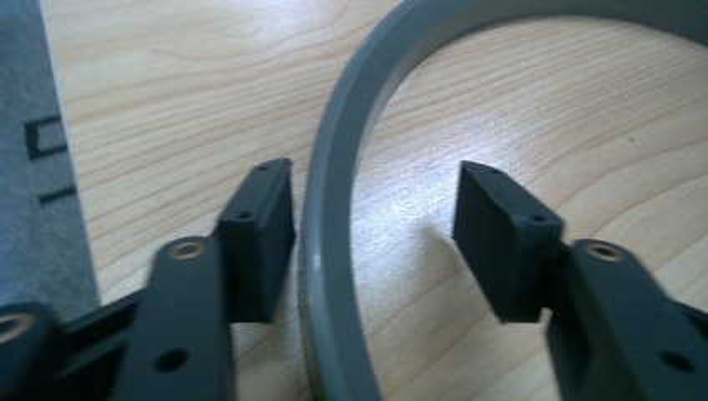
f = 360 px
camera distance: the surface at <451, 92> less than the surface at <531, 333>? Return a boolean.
false

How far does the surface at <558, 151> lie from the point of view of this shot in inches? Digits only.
5.2

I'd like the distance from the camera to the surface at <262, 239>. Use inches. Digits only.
2.9

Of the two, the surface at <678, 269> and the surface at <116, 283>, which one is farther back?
surface at <678, 269>

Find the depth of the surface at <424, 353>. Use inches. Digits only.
3.9

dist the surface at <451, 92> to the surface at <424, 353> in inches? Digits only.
3.7

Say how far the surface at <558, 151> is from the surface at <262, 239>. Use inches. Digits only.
4.5

